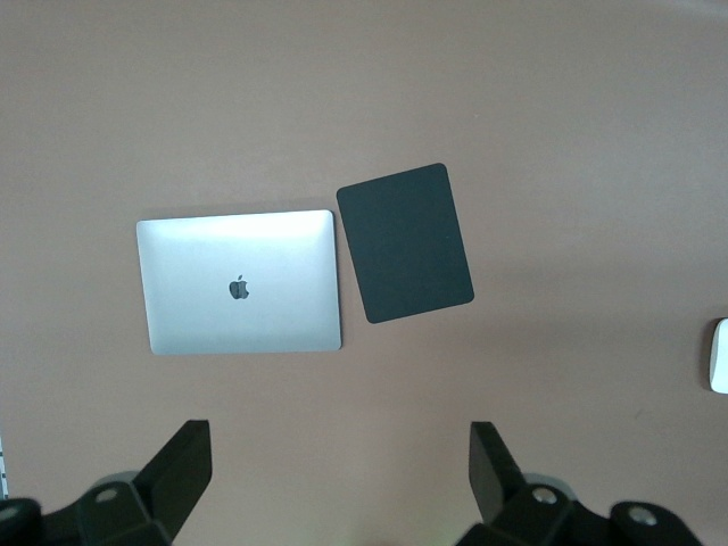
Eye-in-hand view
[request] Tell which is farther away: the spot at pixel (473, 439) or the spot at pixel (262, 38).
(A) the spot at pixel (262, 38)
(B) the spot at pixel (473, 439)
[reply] (A) the spot at pixel (262, 38)
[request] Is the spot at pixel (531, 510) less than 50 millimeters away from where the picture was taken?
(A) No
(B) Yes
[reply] (A) No
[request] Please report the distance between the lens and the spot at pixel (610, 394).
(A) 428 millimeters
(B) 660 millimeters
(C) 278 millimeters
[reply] (B) 660 millimeters
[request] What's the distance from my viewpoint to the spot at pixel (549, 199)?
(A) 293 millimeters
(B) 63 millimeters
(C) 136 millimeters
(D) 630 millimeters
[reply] (D) 630 millimeters
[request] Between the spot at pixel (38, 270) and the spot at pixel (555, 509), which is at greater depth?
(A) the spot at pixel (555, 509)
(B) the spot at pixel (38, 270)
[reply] (B) the spot at pixel (38, 270)
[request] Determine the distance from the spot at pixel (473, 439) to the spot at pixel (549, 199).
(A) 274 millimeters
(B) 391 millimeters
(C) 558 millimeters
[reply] (C) 558 millimeters
